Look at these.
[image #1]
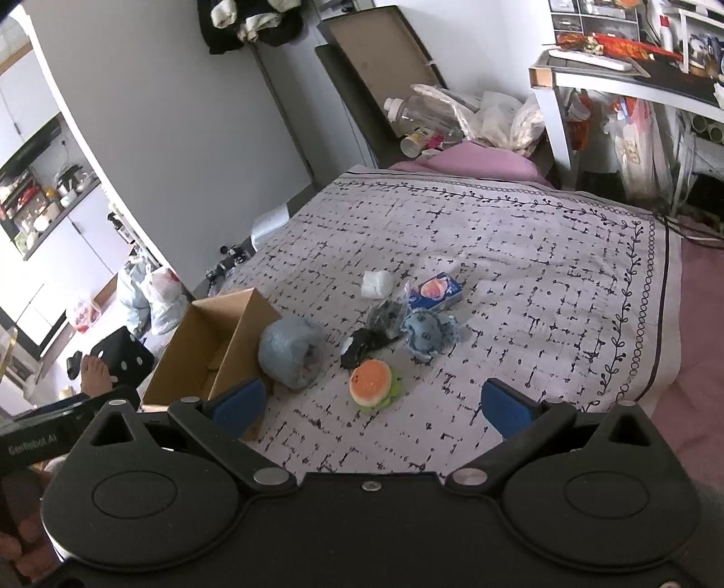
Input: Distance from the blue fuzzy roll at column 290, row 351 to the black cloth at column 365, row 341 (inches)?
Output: 3.6 inches
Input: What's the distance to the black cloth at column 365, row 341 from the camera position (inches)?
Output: 15.9 inches
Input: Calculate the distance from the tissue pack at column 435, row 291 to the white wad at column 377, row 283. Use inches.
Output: 3.5 inches
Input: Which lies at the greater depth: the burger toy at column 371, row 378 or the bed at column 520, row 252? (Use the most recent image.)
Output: the bed
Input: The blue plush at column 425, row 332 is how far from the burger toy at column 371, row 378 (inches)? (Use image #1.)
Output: 3.2 inches
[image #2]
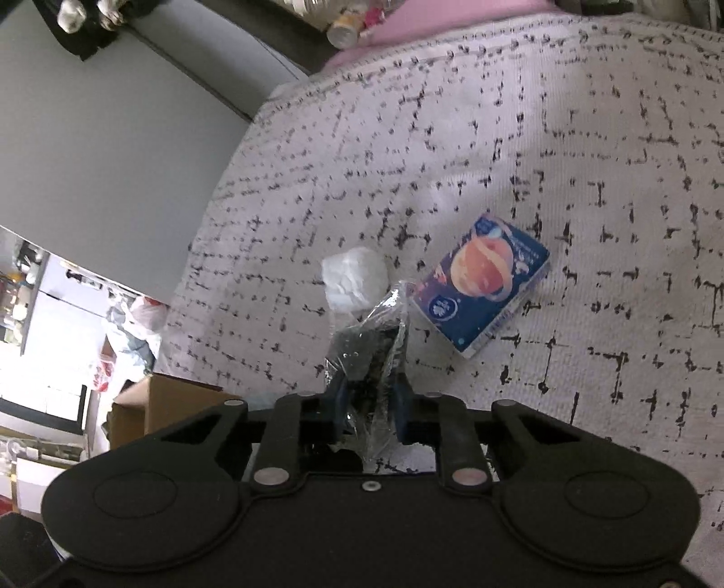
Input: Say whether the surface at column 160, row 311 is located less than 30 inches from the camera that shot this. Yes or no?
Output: no
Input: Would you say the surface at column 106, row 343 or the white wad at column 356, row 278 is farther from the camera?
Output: the surface at column 106, row 343
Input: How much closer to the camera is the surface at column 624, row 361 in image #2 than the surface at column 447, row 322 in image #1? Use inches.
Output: 10.8 inches
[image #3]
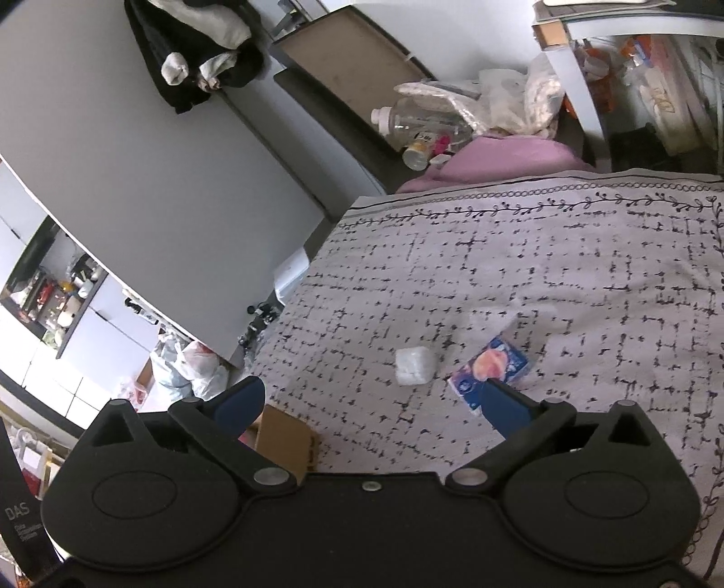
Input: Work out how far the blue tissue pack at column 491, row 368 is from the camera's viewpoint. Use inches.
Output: 12.0 inches
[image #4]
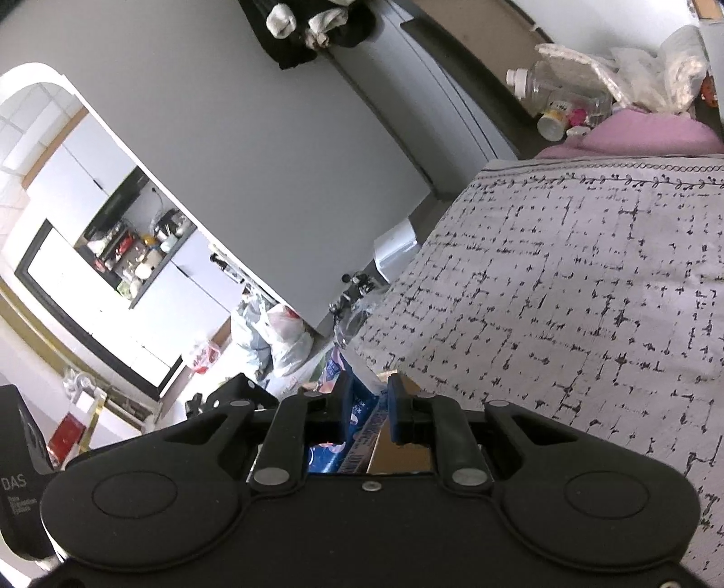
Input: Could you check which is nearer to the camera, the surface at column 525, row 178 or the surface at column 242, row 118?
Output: the surface at column 525, row 178
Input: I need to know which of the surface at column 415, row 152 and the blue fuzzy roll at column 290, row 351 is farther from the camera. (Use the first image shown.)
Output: the surface at column 415, row 152
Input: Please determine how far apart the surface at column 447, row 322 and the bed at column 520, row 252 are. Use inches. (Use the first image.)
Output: 6.6 inches
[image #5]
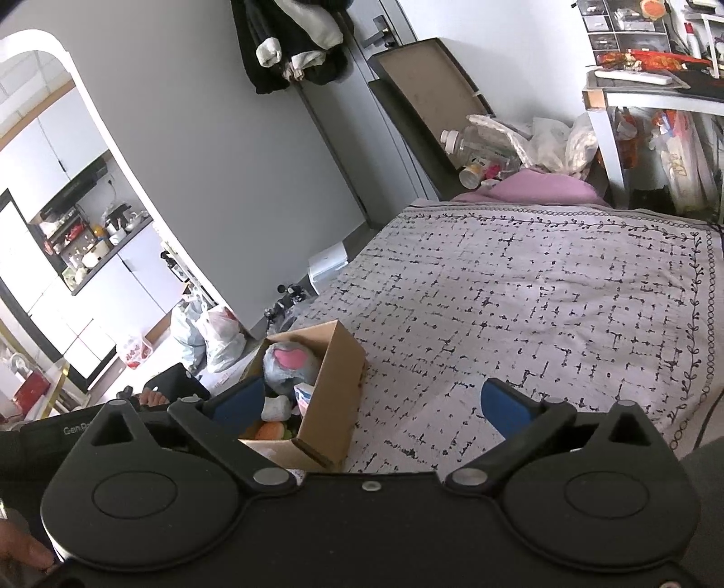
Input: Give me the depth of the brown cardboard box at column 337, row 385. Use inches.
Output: 16.8 inches
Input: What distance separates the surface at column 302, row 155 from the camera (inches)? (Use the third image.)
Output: 57.2 inches
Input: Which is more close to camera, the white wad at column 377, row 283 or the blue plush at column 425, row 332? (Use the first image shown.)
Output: the blue plush
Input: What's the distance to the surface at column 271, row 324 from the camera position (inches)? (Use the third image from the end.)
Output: 52.9 inches
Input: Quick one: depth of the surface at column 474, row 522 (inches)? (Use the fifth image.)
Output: 1.7 inches
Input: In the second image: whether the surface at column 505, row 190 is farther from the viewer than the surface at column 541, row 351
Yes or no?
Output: yes
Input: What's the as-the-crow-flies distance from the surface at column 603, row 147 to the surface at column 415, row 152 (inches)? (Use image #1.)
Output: 22.6 inches
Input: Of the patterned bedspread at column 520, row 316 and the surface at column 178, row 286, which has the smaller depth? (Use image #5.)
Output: the patterned bedspread at column 520, row 316
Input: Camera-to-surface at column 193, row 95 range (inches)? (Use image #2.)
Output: 44.2 inches
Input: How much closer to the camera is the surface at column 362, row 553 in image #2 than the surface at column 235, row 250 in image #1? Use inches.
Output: 55.8 inches
